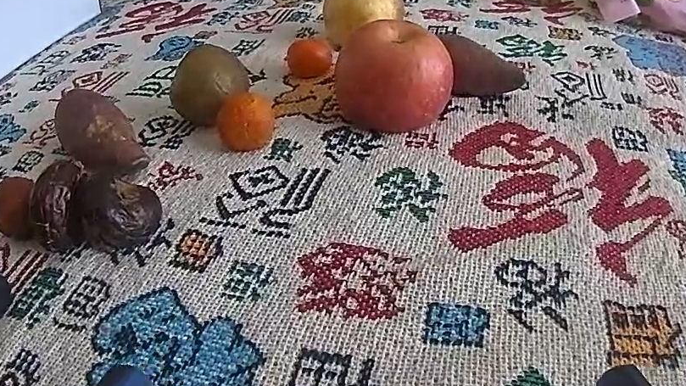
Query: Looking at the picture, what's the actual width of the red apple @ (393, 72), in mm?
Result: Around 65 millimetres across.
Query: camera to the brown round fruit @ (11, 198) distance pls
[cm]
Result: I'd estimate 21.2 centimetres.
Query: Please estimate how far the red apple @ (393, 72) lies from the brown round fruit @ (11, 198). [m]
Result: It's about 0.208 metres.
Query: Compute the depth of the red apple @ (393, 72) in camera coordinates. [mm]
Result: It's 270 millimetres away.
